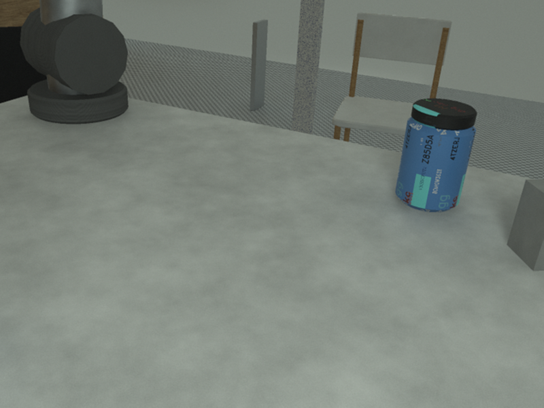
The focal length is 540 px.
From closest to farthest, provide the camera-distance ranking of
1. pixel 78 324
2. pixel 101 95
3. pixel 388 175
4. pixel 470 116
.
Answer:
1. pixel 78 324
2. pixel 470 116
3. pixel 388 175
4. pixel 101 95

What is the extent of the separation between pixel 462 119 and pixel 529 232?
0.411 ft

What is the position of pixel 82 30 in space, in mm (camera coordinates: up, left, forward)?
(232, 253, 725)

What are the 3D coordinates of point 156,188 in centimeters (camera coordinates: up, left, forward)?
(1.8, 12.7, 60.0)

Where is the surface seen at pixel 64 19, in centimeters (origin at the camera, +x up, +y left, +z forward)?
(24.6, 27.6, 72.5)

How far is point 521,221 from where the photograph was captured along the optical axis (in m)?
0.504

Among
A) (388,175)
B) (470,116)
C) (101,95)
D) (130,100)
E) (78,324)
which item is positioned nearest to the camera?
(78,324)

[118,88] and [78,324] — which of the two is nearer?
[78,324]

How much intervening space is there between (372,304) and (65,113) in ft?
1.743

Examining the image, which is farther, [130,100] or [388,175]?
[130,100]

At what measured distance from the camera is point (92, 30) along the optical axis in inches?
28.91

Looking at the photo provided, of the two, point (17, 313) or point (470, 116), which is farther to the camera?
point (470, 116)

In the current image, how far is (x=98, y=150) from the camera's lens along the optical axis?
0.687 m

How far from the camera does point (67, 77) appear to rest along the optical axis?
0.734m

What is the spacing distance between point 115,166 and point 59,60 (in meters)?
0.188

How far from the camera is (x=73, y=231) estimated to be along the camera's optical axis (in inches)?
20.02

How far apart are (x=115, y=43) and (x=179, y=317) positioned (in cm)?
49.7

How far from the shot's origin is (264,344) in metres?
0.385

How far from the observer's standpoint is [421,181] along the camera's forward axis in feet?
1.855

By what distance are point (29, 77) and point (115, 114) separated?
1.221m

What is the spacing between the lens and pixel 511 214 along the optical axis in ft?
1.928

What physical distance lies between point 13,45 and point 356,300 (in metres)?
1.709

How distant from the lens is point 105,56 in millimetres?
760
